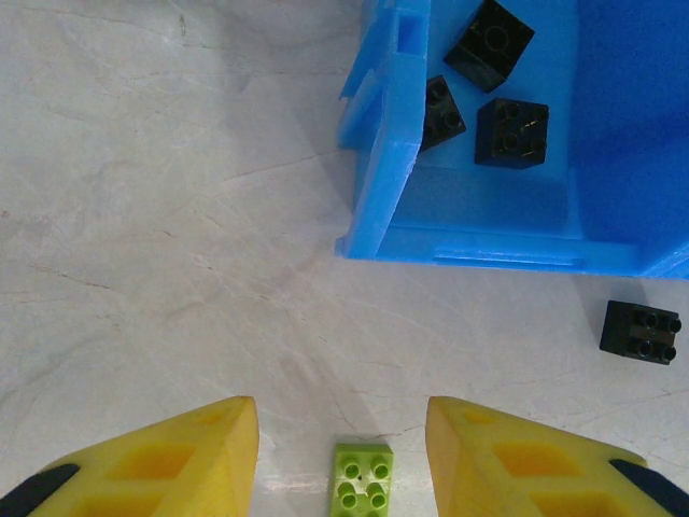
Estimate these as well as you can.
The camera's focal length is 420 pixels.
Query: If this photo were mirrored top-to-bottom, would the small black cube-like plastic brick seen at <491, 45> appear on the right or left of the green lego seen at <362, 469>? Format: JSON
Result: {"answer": "right"}
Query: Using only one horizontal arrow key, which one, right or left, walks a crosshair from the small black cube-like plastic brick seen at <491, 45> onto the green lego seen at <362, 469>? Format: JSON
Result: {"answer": "left"}
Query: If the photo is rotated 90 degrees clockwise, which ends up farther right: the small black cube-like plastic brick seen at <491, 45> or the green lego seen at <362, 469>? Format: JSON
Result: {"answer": "the small black cube-like plastic brick"}
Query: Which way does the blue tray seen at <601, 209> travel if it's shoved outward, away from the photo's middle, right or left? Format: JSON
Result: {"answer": "right"}
